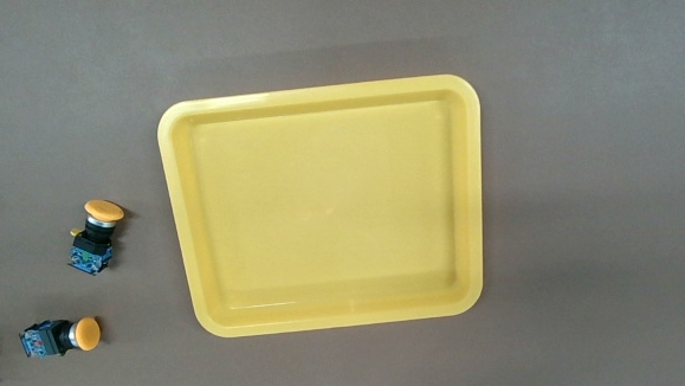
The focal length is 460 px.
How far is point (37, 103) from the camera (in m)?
0.483
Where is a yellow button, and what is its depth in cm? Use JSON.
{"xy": [104, 211], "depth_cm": 49.5}
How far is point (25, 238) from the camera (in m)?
0.526
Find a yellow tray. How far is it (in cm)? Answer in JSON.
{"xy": [328, 203], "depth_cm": 52.0}
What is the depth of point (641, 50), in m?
0.479
